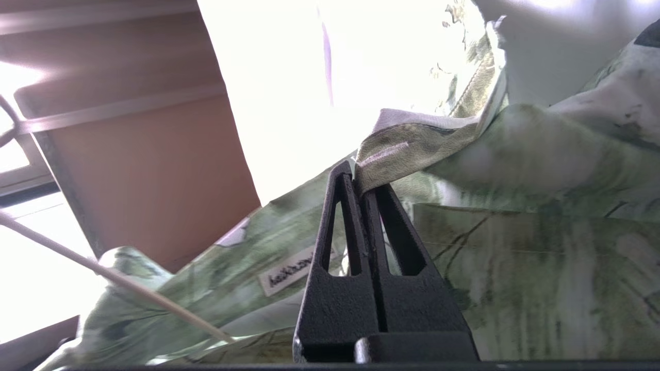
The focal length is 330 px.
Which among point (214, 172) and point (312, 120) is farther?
point (214, 172)

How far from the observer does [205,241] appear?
142.8cm

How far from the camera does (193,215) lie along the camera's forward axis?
1.379 meters

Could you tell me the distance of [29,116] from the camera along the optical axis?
42.83 inches

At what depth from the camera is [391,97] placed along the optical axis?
28.4cm

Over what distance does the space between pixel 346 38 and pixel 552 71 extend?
188mm

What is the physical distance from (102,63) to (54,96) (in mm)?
188

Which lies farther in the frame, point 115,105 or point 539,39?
point 115,105

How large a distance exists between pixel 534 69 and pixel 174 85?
4.337 ft

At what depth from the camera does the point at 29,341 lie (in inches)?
44.47

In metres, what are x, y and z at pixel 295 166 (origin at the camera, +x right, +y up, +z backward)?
(-0.060, 0.032, -0.542)

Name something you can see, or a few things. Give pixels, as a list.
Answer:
- hanger wire [146,292]
- shirt [515,247]

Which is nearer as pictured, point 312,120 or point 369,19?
point 369,19

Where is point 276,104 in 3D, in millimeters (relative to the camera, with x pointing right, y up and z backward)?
(-88, 127, -520)

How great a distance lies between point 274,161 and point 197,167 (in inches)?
33.29

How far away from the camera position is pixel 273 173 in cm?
65.8

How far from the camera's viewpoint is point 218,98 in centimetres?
132.7

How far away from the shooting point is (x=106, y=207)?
1.234 meters
